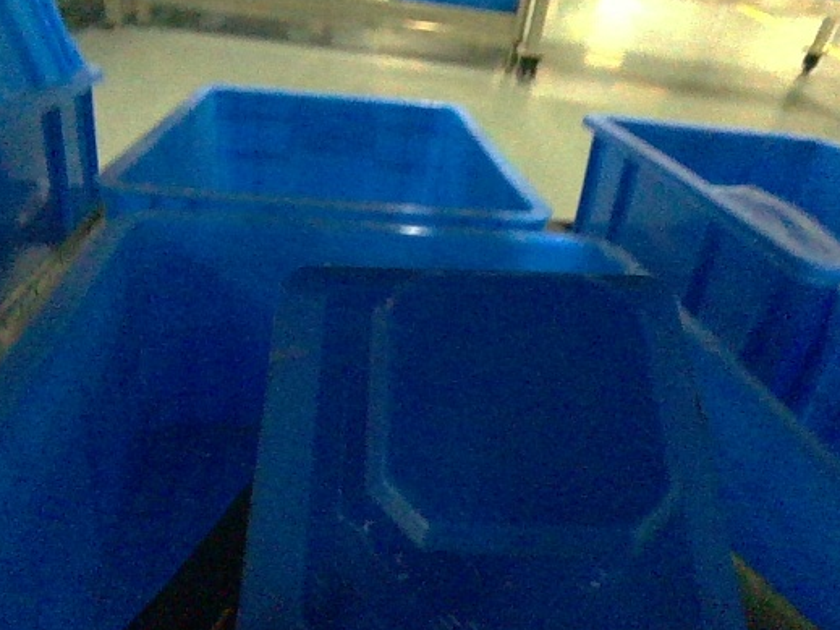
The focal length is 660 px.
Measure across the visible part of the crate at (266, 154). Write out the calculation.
Actual size ≈ 31.9 cm
Edge pixels: (131, 149), (504, 163)
Size in the image = sqrt((504 - 131)^2 + (163 - 149)^2) = 373 px
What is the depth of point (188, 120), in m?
0.67
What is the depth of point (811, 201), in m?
0.88
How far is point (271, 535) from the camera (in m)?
0.06
